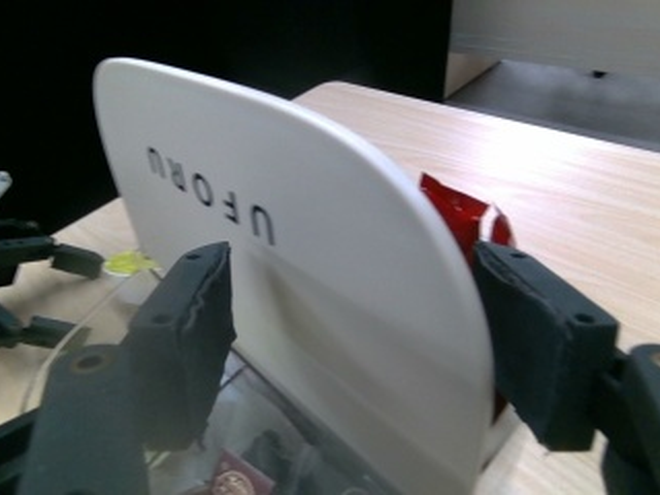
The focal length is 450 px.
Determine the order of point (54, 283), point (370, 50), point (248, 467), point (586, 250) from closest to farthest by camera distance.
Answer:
point (248, 467), point (586, 250), point (54, 283), point (370, 50)

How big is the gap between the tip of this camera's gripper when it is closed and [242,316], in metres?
0.035

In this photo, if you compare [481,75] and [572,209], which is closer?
[572,209]

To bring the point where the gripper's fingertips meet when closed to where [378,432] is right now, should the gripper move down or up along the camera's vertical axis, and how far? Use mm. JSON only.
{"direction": "down", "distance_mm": 38}

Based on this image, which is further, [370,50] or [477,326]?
[370,50]

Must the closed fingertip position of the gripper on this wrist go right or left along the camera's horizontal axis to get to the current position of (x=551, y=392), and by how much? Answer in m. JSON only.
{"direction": "right", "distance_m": 0.033}

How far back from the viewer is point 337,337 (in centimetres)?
10.0

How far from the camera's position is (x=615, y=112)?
1.541 m

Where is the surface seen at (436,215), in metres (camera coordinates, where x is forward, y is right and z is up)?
(0.067, 0.016, 0.005)

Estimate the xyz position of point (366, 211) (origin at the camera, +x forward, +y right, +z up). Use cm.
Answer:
(7.4, 0.6, 0.6)

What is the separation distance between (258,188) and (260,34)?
0.900 meters

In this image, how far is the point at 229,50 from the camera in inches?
33.83

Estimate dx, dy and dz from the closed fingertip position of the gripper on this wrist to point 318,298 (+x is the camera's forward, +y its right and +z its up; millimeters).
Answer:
(-15, -6, -5)

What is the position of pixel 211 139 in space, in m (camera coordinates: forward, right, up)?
(0.103, -0.028, 0.025)

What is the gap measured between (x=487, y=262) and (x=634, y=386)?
3.3 centimetres

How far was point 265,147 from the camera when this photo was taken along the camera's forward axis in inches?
3.47

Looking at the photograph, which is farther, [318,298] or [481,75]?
[481,75]

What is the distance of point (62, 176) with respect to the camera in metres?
0.753

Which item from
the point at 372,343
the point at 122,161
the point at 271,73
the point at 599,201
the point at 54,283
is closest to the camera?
the point at 372,343

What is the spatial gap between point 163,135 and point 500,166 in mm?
360

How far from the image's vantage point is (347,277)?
0.087 meters

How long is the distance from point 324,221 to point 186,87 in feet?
0.161

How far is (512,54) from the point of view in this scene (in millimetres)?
1599

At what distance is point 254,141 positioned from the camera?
90mm

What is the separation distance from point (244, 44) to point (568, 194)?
71.4 cm

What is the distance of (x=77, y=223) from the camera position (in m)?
0.474

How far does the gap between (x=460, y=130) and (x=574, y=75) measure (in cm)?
165.4
